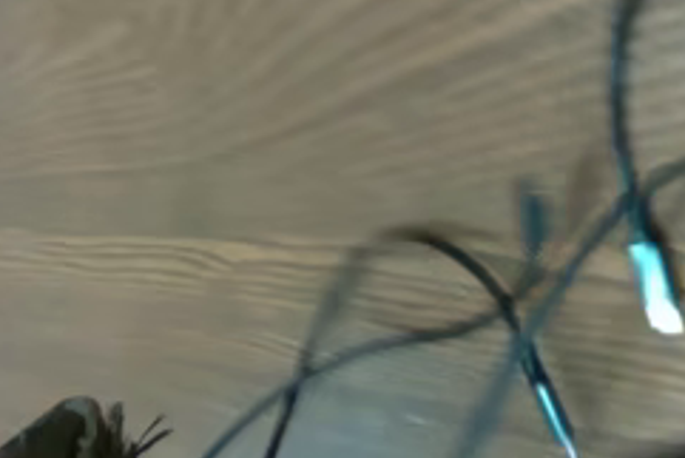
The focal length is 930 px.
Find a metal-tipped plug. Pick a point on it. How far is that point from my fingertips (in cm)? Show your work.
Where the fingertips would meet: pixel (419, 451), depth ≈ 9.5 cm
Metal-tipped plug: pixel (660, 300), depth ≈ 30.4 cm
Ahead = object depth − fingertip depth = 30.4 − 9.5 = 20.9 cm
Right of the fingertips ≈ 7.9 cm
Down from the fingertips ≈ 2.7 cm
Total distance = √(ahead² + right² + down²) = √(20.9² + 7.9² + 2.7²) = 22.5 cm
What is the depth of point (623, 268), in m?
0.313
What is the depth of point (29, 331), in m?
0.671
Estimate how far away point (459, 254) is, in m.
0.363
